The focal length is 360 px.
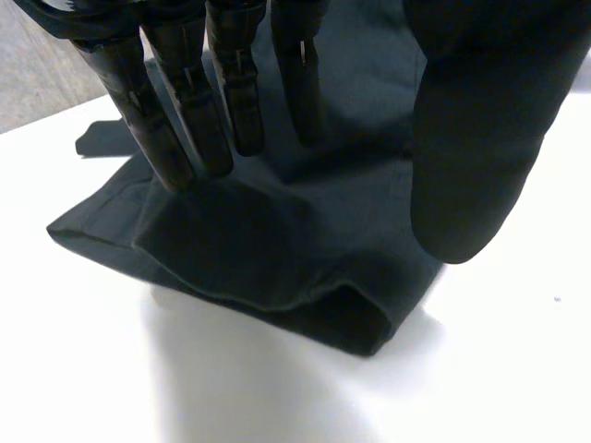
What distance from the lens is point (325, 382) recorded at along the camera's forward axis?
0.810 feet

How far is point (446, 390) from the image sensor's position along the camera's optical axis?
9.23 inches

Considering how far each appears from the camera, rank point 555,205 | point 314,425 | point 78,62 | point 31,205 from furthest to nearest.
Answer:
point 78,62 → point 31,205 → point 555,205 → point 314,425

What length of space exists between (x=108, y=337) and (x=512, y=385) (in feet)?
0.979

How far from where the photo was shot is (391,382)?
242 mm

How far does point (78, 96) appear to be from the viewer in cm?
65.7

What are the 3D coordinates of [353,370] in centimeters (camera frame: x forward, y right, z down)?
(25.0, 3.9, 10.1)

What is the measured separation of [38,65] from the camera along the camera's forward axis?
0.605 meters

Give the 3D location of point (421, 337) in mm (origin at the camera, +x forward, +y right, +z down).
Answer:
(262, 91, 82)

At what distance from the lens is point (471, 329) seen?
0.263 m

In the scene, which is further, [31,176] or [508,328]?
[31,176]

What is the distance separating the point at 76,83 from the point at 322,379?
681 mm

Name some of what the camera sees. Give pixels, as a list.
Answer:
- dark cloth (268, 240)

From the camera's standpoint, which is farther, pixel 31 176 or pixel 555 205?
pixel 31 176

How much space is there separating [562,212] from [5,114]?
79.8 centimetres

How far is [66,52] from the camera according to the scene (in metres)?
0.623

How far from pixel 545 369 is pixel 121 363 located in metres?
0.302

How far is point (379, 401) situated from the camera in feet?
0.769
